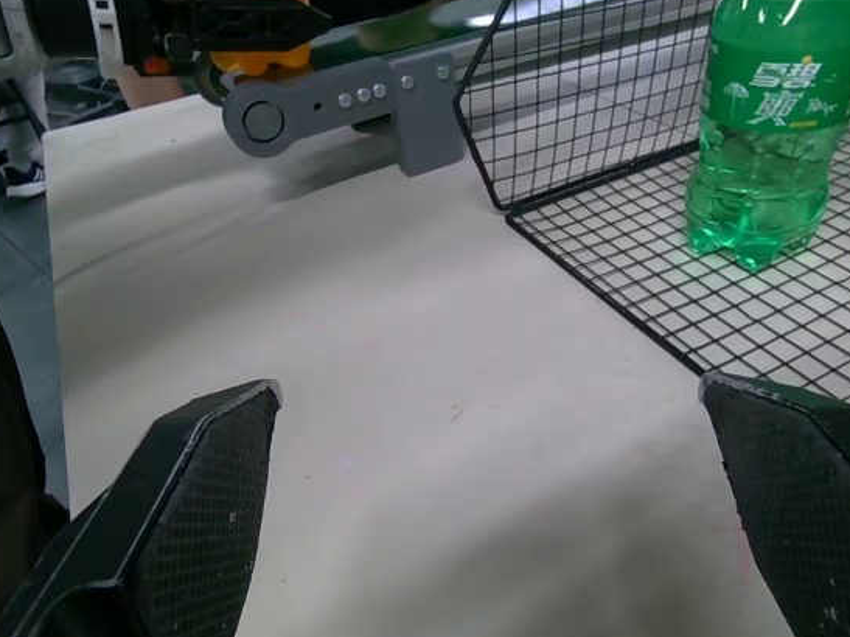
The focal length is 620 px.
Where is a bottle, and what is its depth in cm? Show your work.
Location: (790, 50)
Edges: (702, 93), (841, 137)
Apparent span = sqrt((841 - 702)**2 + (137 - 93)**2) = 146 px
Physical span ~ 5.8 cm
Distance from the camera = focal length * physical span / apparent span = 620 * 5.8 / 146 = 24.6 cm
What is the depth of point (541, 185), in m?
0.360
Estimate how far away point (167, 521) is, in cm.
6.3
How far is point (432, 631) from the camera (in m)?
0.170
